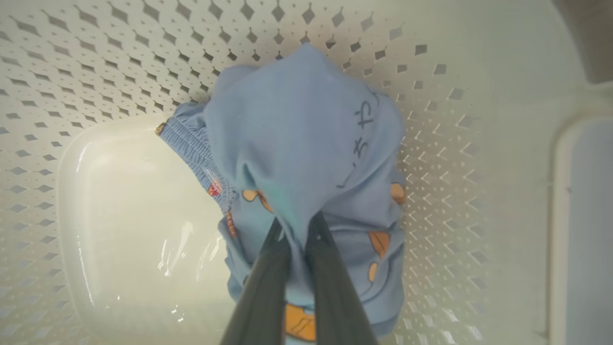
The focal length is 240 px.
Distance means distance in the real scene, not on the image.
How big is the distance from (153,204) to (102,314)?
9.7cm

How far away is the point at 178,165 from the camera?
186 mm

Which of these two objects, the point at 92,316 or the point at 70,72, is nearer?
the point at 70,72

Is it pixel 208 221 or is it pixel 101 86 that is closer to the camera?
pixel 101 86

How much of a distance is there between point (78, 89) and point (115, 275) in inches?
5.66

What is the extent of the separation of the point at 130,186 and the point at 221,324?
132 millimetres

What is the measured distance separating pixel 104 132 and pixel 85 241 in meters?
0.088

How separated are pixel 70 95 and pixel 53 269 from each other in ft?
0.456

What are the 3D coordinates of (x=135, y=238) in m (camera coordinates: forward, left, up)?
(0.183, 0.137, -0.057)

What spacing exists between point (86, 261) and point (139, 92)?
0.144 metres

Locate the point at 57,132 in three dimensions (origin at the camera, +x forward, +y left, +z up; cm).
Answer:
(15.3, 17.2, 2.4)

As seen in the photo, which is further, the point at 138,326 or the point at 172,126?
the point at 138,326

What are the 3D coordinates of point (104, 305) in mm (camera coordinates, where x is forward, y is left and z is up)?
(179, 162, -111)

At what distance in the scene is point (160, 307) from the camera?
0.186 meters

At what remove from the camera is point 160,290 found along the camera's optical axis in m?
0.187

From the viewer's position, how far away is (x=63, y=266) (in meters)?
0.172

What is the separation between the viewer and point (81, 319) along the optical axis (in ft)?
0.567

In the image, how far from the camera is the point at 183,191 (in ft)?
0.617

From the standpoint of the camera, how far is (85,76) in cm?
11.7

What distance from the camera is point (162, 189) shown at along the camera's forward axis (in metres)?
0.185

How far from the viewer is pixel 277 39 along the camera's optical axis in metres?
0.110
